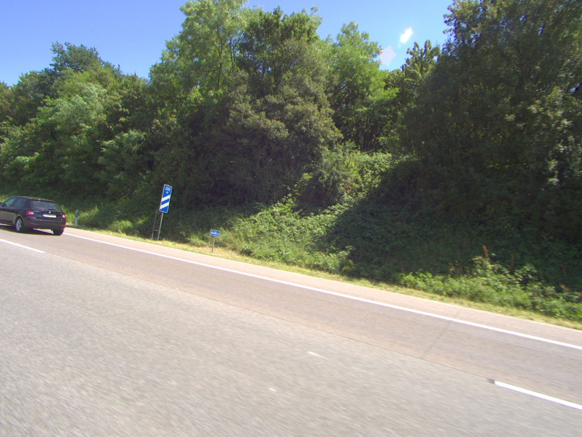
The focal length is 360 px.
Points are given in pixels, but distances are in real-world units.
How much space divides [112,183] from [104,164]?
3.56 meters

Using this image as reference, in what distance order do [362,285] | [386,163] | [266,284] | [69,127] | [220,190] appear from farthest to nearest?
[69,127] > [220,190] > [386,163] > [362,285] > [266,284]

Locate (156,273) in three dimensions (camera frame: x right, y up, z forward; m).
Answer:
(-3.49, -1.37, 9.21)

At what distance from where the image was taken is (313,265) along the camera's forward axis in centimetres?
1561

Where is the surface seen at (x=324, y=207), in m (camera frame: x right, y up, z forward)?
(1.86, 0.60, 20.35)

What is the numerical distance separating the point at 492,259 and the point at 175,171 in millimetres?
23119

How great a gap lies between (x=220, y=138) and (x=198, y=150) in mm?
3719

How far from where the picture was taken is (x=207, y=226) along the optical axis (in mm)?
21493

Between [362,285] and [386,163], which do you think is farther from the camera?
[386,163]

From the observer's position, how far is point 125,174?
28.2 metres

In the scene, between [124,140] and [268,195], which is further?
[124,140]

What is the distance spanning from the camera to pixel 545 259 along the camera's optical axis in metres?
13.9

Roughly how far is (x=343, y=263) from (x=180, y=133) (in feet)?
56.1

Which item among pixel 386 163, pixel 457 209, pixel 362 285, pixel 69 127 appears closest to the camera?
pixel 362 285

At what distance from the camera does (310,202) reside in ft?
71.4

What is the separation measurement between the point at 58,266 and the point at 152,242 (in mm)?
10793

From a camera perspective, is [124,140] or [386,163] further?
[124,140]

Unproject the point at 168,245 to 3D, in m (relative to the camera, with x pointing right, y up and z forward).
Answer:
(-6.16, -1.33, 17.81)

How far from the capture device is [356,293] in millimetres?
10414

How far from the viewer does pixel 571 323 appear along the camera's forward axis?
9.95 meters

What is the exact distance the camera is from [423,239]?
53.9ft

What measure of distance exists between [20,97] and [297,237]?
45379 millimetres

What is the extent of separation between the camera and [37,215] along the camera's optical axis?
1348 cm
